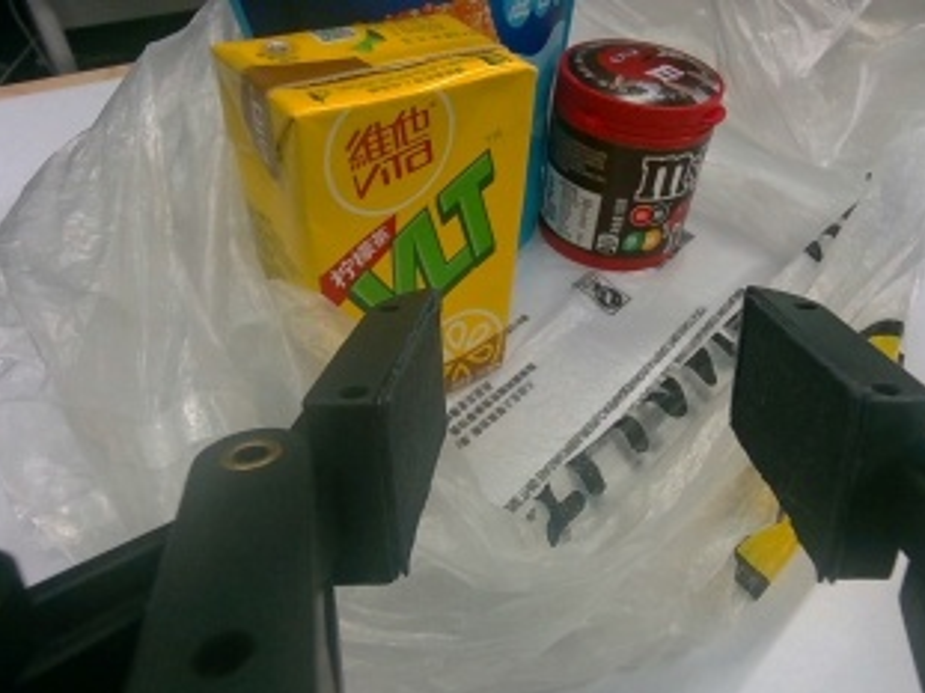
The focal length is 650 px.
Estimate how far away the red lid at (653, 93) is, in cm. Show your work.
Physical span ≈ 6.0 cm
Endpoints: (561, 83), (723, 101)
Span in pixels = √((723 − 561)² + (101 − 83)²) = 163 px
Depth = focal length × physical span / span in pixels = 650 × 6.0 / 163 = 23.9 cm
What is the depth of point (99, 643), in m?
0.062
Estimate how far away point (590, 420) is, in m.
0.219
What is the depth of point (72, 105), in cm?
32.9
